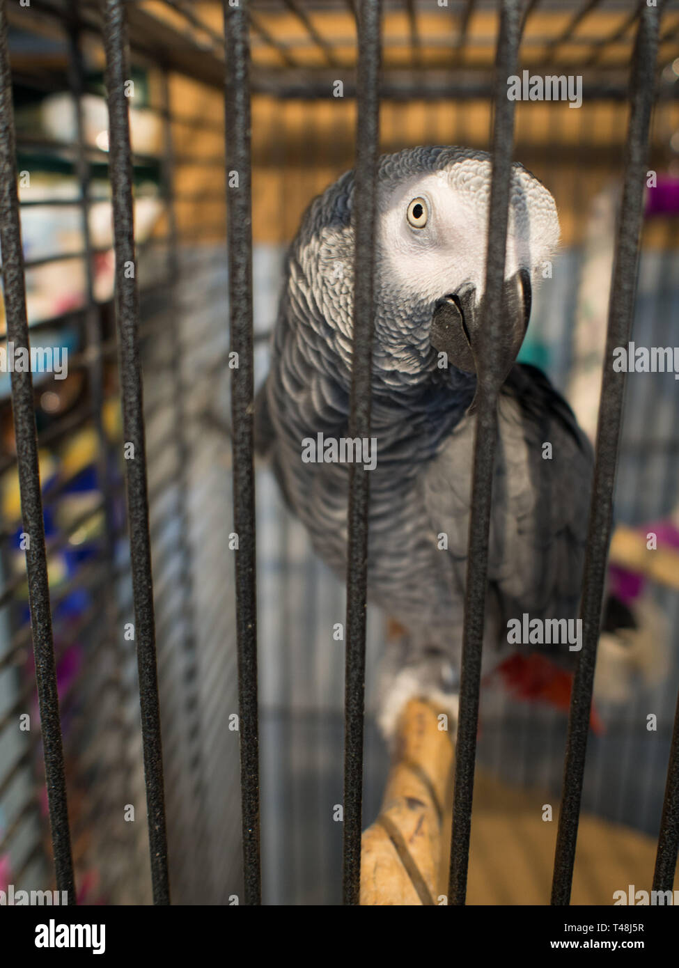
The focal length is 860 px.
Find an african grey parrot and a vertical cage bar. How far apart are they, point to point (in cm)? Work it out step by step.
African grey parrot: pixel (430, 414), depth ≈ 36.7 cm
Vertical cage bar: pixel (605, 439), depth ≈ 24.6 cm
Offset across the image ≈ 4.1 cm
Depth offset = 36.7 − 24.6 = 12.1 cm
Straight-line distance = √(offset across the image² + depth offset²) = √(4.1² + 12.1²) = 12.8 cm
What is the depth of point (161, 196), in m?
0.537
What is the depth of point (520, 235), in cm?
27.6
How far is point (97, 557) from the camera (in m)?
0.483
